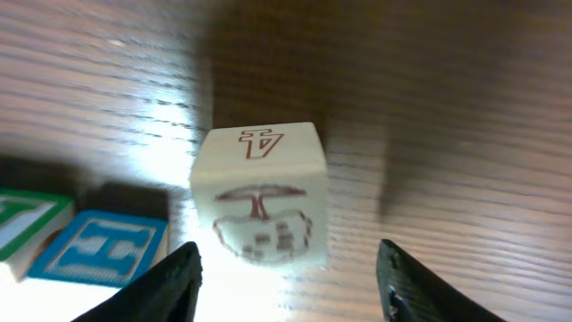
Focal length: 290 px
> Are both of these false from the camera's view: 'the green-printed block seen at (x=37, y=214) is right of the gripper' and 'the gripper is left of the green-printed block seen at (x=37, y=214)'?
yes
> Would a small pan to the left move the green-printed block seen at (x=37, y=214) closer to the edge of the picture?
no
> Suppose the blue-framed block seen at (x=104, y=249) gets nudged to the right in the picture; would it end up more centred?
yes
